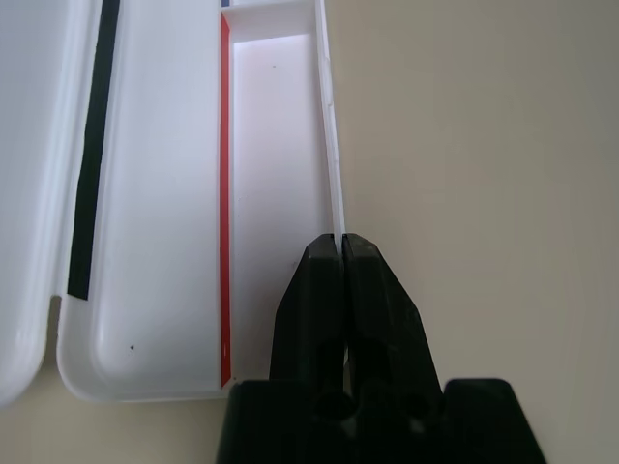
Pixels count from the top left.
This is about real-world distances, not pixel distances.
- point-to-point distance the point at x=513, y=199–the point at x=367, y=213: 49 mm.
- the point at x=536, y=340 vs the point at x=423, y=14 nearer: The point at x=536, y=340.
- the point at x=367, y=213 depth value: 127 mm.
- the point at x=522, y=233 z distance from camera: 124 mm.
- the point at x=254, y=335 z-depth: 121 mm.
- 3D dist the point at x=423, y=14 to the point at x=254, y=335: 138 mm.
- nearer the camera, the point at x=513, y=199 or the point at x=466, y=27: The point at x=513, y=199.
